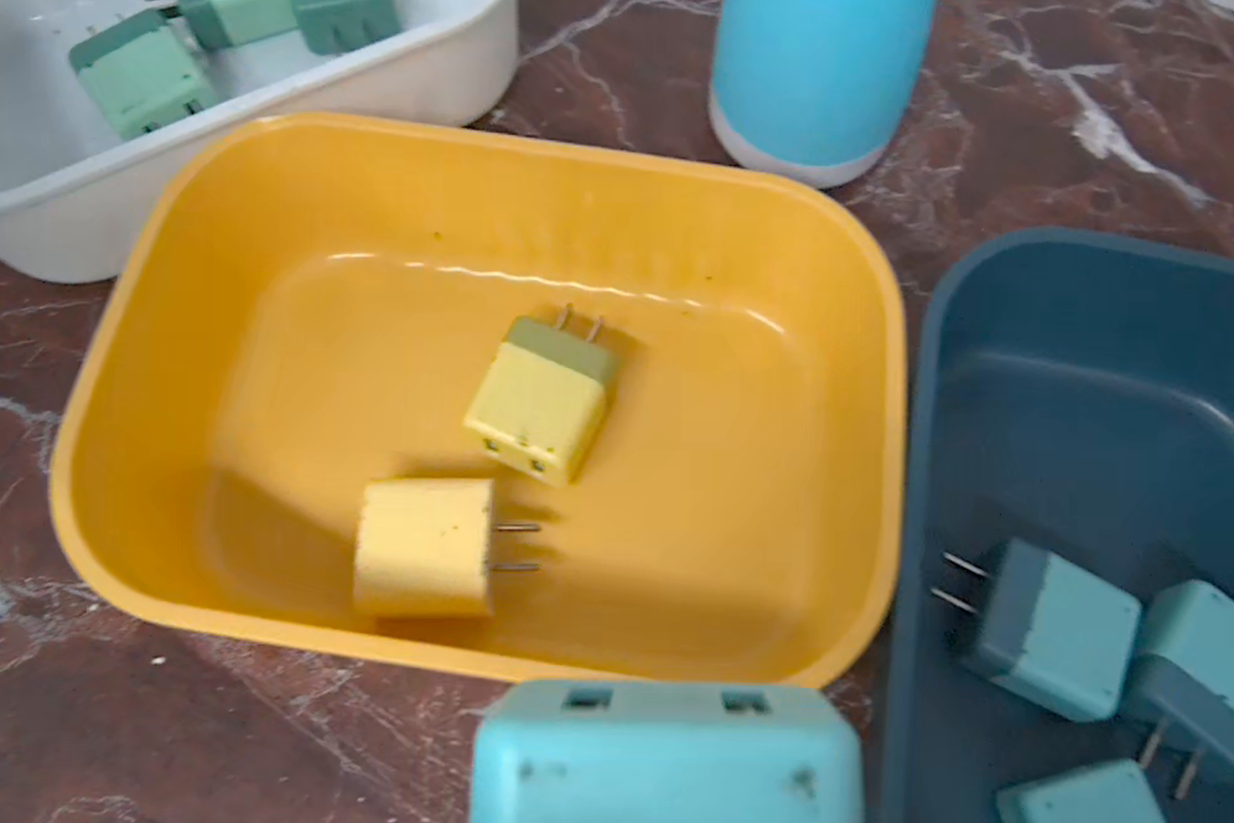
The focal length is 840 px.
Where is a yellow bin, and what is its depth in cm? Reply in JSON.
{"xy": [347, 253], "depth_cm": 33.3}
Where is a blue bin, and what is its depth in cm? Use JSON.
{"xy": [1172, 418], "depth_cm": 32.2}
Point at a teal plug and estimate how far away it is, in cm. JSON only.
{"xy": [140, 72], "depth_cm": 33.5}
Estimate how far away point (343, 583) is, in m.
0.29
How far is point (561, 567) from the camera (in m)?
0.29
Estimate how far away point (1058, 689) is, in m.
0.26
